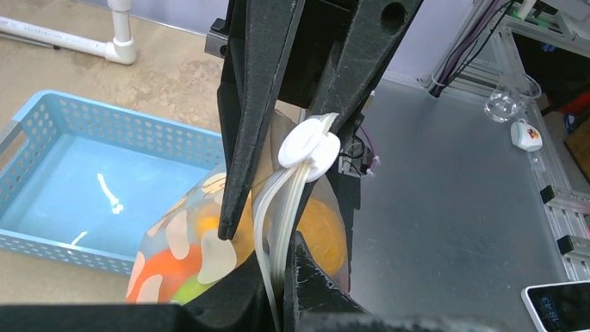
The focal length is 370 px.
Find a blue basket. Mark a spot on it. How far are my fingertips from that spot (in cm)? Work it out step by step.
Where the fingertips would meet: at (284, 236), depth ≈ 14.8 cm
Blue basket: at (90, 166), depth ≈ 54.2 cm
Forward = object depth - fingertip depth = 54.2 - 14.8 = 39.4 cm
Right of the fingertips ≈ -30.9 cm
Down from the fingertips ≈ -3.9 cm
Straight-line distance = sqrt(forward^2 + right^2 + down^2) = sqrt(39.4^2 + (-30.9)^2 + (-3.9)^2) = 50.2 cm
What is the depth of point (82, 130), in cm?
55.3
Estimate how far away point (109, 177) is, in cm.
53.9
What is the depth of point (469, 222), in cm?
65.7
